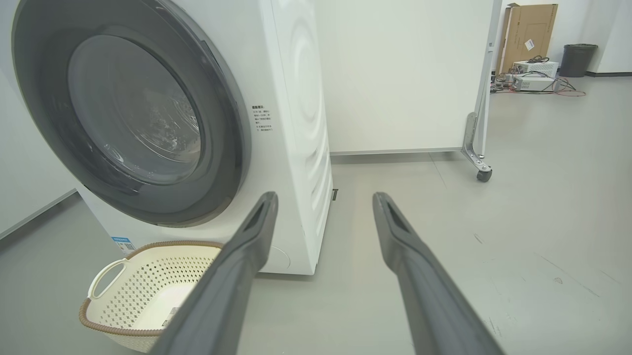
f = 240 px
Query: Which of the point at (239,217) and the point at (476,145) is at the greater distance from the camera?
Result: The point at (476,145).
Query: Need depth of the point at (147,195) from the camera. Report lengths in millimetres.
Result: Approx. 540 mm.
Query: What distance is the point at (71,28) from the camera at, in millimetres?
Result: Approx. 382 mm.
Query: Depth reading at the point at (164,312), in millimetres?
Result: Approx. 619 mm.
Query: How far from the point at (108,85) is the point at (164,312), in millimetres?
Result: Approx. 549 mm.
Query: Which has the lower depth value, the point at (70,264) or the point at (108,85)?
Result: The point at (108,85).
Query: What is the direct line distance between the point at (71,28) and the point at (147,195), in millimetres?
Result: Approx. 325 mm.
